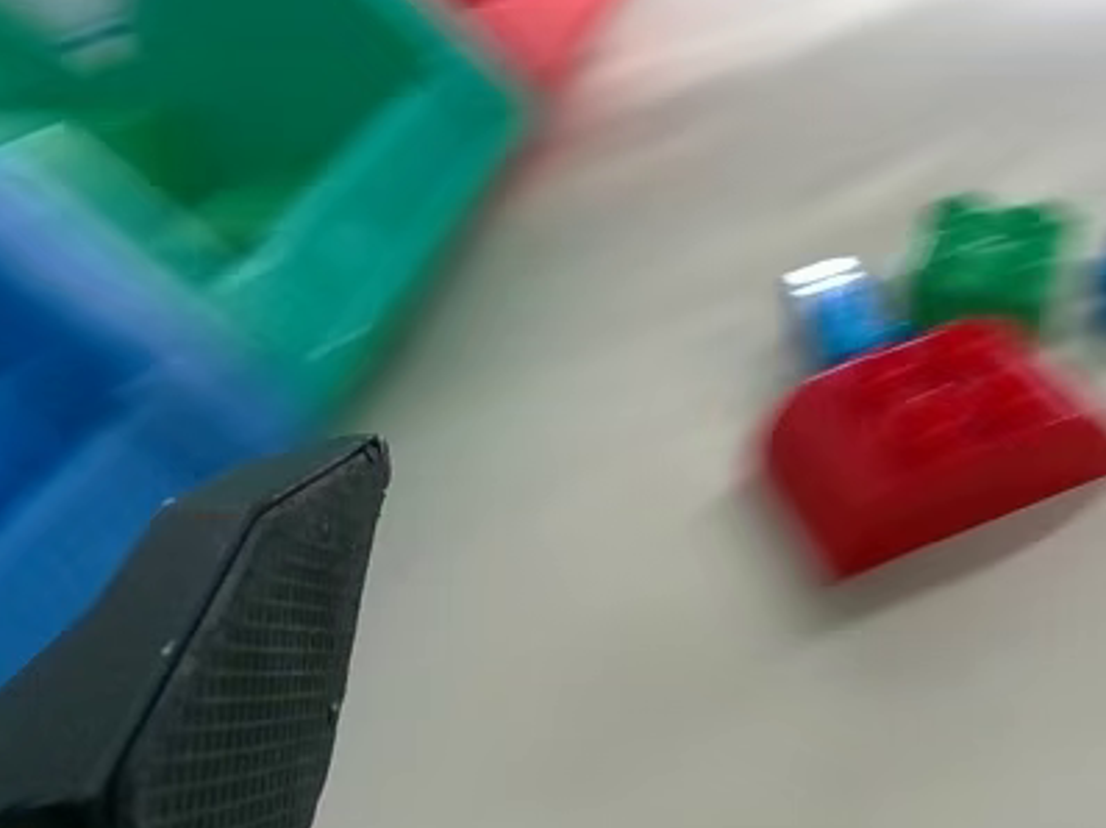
Estimate depth: the red block at (x=940, y=434). I need it in cm. Digits only.
=> 19.4
Ignore everything else; how wide is the red block at (x=940, y=434), in cm? Digits only.
=> 3.7
wondering how long the red block at (x=940, y=434) is
I need it in cm. Digits only.
=> 5.6
